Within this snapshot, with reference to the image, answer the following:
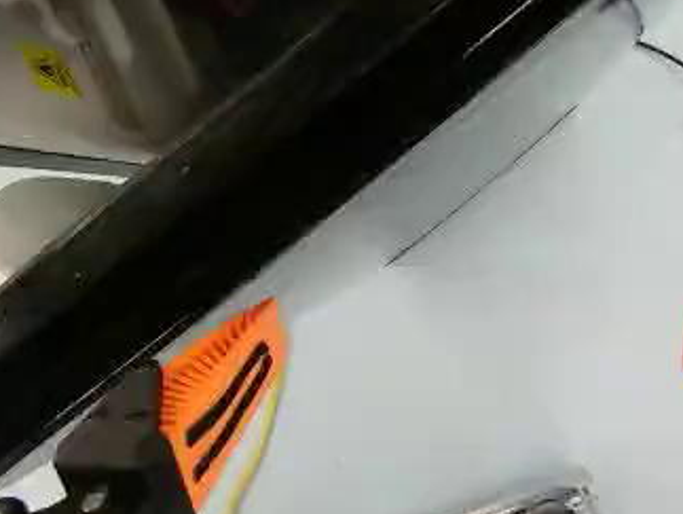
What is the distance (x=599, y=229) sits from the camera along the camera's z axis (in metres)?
0.843

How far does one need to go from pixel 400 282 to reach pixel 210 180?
78.4 cm

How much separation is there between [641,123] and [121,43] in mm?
807

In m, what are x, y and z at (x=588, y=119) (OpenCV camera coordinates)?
(0.444, -0.250, 0.834)

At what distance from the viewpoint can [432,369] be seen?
0.932 metres

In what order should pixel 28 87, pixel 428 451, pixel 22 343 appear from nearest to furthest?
pixel 22 343, pixel 28 87, pixel 428 451

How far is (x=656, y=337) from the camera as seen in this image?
831 mm

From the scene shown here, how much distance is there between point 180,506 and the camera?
141mm

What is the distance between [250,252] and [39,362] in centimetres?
7.1

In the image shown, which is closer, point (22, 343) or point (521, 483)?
point (22, 343)

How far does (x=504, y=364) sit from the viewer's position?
0.902 m

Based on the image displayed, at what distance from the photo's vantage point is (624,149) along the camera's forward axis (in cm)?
82.1

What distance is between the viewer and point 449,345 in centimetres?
92.2

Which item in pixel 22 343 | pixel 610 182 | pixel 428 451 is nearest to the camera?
pixel 22 343

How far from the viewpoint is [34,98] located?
31.1cm

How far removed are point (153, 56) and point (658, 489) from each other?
1.015 meters

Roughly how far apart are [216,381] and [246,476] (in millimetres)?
964

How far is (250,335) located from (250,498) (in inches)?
38.03

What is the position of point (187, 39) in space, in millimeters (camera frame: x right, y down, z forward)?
(-140, -204, 508)

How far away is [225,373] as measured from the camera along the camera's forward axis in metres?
0.160

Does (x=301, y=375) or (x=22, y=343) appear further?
(x=301, y=375)

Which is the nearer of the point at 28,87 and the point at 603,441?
the point at 28,87

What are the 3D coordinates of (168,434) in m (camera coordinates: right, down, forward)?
(-0.038, 0.041, 0.138)
